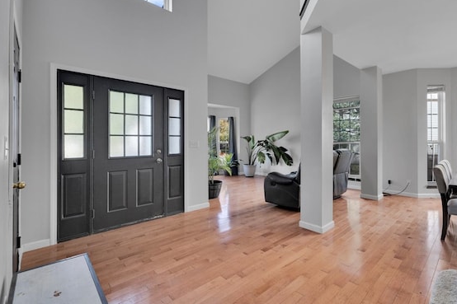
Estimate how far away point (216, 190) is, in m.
4.957
